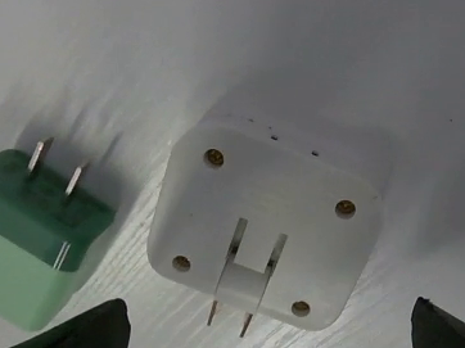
Question: Which should a helper touch first if told to work through the objects from right to left in this photo, the white adapter or the green plug?
(A) the white adapter
(B) the green plug
Answer: (A) the white adapter

Question: Suppose the image were accidentally flipped horizontally. Would the green plug then show up to the right or left of the white adapter?
(A) left
(B) right
Answer: (B) right

